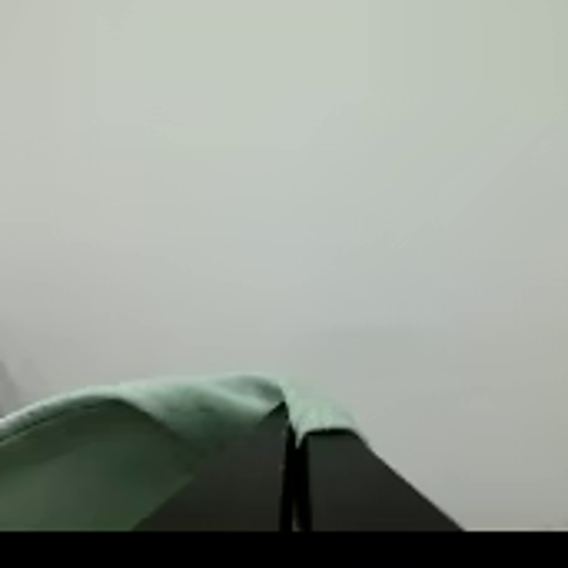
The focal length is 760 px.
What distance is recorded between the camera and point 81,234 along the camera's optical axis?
898 mm

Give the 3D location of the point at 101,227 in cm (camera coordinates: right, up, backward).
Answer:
(-21.6, 6.7, -89.2)

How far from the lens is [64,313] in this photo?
91.5cm

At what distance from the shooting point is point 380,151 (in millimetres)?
815

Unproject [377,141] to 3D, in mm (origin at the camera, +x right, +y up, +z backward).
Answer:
(99, 152, -815)

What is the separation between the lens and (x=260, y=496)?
0.398 ft

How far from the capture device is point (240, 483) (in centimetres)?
12.1

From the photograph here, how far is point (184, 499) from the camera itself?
0.114 metres

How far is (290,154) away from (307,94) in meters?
0.066

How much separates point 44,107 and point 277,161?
0.286 meters

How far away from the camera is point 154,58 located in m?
0.852

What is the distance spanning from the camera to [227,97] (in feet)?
2.762

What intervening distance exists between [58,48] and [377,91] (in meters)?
0.371

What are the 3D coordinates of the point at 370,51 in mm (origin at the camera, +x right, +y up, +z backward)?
(90, 244, -804)

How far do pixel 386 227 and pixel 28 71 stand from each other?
45.5cm

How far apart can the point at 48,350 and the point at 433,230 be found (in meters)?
0.483

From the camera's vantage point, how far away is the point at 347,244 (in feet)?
2.739

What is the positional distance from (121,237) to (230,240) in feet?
0.438
